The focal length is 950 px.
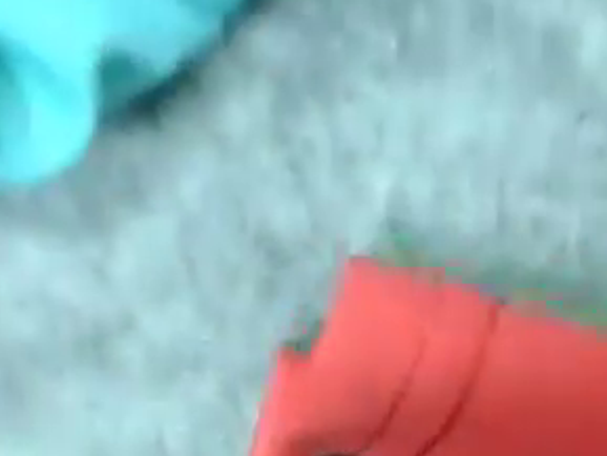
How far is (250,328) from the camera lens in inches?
4.72

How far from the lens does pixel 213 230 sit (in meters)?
0.12

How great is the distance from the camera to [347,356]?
0.12 metres

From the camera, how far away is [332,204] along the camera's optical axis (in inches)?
4.58

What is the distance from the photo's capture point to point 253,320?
0.12m

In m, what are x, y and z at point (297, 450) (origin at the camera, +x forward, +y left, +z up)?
(0.121, 0.001, -0.028)

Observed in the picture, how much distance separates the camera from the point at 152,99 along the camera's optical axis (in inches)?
4.55

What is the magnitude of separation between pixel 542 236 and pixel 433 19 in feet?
0.09

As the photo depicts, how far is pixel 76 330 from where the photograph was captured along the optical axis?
12.1 cm

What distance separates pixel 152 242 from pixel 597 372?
0.06 metres

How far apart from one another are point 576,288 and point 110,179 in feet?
0.19

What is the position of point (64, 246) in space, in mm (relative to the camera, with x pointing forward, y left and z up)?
(119, 29, -2)

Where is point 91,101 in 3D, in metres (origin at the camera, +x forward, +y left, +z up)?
(0.100, 0.021, 0.012)

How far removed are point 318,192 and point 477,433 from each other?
0.04m

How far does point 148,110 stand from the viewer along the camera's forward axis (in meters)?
0.12

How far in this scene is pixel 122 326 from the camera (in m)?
0.12

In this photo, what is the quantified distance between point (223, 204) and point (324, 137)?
1.5 cm
